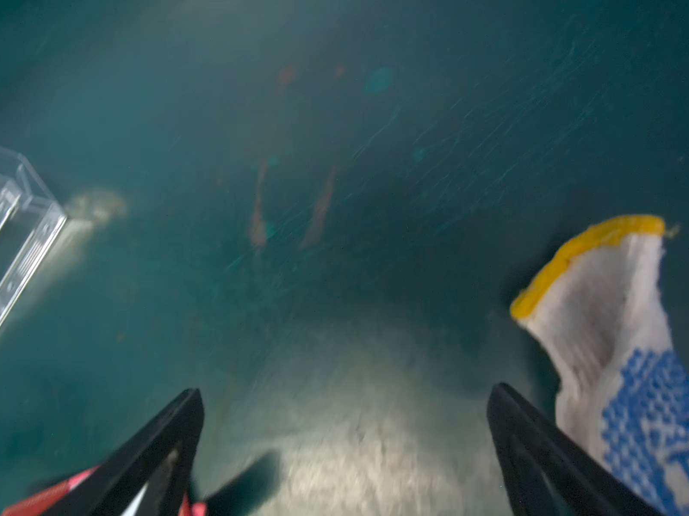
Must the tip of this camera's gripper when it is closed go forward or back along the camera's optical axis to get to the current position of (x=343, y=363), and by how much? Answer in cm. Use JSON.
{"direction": "forward", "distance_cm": 7.4}

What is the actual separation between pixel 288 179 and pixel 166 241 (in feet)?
0.353

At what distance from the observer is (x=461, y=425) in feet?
0.498

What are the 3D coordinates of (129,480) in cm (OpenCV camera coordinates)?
(-4.8, 4.6, 6.3)

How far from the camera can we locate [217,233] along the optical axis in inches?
8.00

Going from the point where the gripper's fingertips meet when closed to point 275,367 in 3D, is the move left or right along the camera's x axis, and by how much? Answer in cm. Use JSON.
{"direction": "left", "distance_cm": 4.0}

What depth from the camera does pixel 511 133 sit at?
15.9 centimetres

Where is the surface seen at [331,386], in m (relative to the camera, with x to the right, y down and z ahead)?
(-0.008, 0.070, 0.171)

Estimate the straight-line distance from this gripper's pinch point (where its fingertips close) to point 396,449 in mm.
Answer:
84

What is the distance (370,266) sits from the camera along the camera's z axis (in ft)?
0.564

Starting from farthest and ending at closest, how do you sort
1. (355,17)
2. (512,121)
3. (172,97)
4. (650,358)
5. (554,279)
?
(172,97) → (355,17) → (512,121) → (554,279) → (650,358)

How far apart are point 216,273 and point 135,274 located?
0.075m

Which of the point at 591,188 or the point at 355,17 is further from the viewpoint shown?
the point at 355,17

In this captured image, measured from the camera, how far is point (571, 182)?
0.150m

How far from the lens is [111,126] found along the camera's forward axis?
244mm

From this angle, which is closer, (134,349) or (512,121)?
(512,121)

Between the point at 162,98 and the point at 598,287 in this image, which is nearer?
the point at 598,287

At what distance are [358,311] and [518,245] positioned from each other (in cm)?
9.0

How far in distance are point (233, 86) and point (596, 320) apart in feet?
0.831

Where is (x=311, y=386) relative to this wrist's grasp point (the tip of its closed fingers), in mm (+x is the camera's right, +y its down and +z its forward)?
(-16, 24, 77)

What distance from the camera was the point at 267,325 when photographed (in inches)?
7.30

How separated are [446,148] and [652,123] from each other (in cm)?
9.2

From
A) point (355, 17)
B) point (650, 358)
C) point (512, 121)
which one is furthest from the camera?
point (355, 17)

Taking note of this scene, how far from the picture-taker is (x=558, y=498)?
0.229 feet

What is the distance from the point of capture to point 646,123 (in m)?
0.144

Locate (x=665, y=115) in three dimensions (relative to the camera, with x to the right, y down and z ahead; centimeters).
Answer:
(15.2, -6.3, 14.2)

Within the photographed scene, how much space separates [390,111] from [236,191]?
0.115 m
